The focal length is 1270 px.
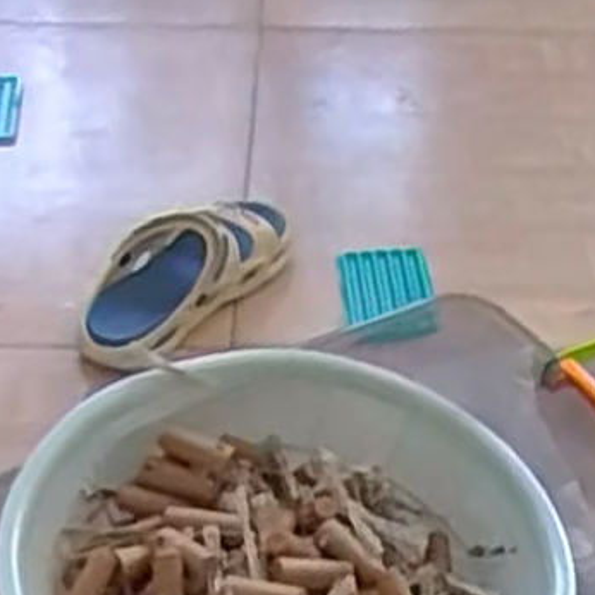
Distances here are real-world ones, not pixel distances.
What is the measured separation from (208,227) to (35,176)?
29.3cm

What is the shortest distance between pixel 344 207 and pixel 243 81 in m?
0.273

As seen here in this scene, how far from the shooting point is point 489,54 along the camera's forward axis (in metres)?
1.578

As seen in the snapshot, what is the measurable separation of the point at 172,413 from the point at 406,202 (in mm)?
591

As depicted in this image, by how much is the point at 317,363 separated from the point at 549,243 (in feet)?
1.742

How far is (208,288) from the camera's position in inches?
48.83

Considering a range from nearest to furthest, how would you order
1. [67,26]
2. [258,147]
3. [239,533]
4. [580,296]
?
[239,533], [580,296], [258,147], [67,26]

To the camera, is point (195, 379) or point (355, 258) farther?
point (355, 258)

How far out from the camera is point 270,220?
1.302m

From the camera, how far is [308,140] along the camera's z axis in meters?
1.479

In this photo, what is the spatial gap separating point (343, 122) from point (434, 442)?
27.16 inches

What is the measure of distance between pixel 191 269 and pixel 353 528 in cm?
48.1

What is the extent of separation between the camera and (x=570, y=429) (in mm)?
1021

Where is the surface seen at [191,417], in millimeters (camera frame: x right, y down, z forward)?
(-72, 81, 884)

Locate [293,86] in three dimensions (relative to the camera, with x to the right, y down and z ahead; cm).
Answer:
(-0.5, -26.2, 156.6)

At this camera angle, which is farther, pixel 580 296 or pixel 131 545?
pixel 580 296

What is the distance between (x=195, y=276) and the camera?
1.244 metres

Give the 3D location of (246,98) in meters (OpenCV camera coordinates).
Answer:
(-0.062, -0.242, 1.537)

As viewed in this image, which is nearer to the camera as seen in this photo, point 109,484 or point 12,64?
point 109,484

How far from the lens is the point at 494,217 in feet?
4.495

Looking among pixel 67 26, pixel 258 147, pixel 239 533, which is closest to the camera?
pixel 239 533

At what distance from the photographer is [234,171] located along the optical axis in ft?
4.784

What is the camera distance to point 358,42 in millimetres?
1629
